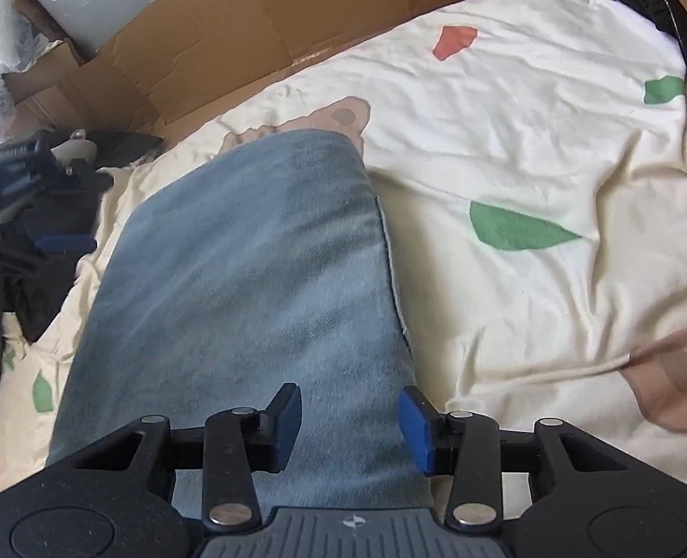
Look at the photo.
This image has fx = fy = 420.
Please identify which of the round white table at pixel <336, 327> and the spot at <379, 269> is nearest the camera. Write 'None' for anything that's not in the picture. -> None
Locate the folded blue denim garment and estimate the distance from the camera (inches). Write 'None' for anything that's not in the picture. -> <249, 286>, 10.5in
What's the range from the camera to the spot at <177, 234>? [inches] -> 12.3in
